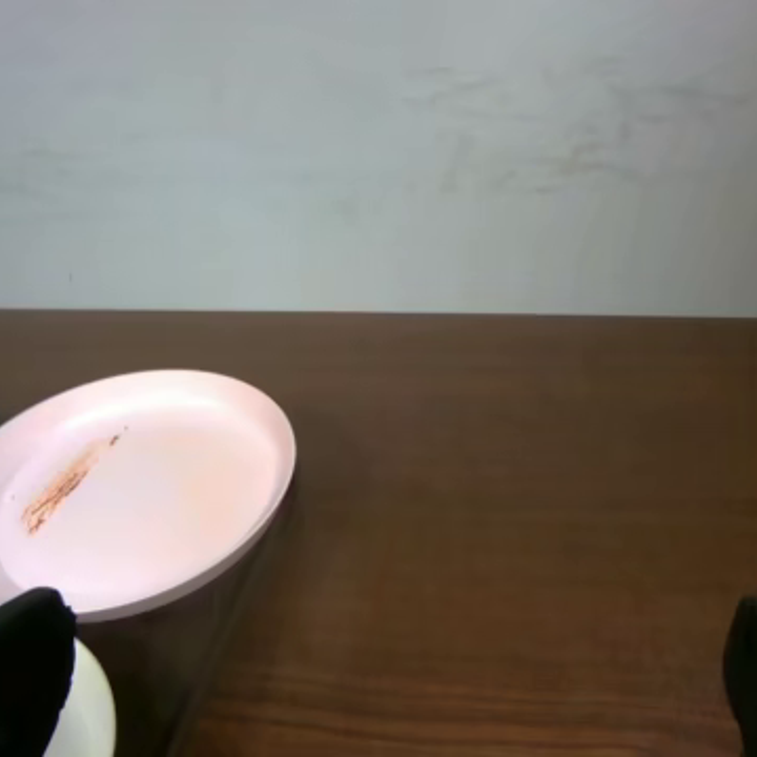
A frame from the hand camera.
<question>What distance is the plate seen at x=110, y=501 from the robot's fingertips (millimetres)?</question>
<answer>332</answer>
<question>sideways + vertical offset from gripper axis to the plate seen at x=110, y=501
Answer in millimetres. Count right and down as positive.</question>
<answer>[-162, 153]</answer>
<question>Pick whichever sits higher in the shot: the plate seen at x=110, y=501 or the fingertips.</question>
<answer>The plate seen at x=110, y=501</answer>
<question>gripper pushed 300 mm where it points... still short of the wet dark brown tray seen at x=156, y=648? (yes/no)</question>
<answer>No</answer>
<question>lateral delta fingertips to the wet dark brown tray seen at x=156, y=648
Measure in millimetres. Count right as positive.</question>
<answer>-107</answer>
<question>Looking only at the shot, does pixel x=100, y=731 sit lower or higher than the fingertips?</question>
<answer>Lower</answer>
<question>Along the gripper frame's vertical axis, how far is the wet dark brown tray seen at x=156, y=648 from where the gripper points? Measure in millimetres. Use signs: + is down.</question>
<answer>165</answer>
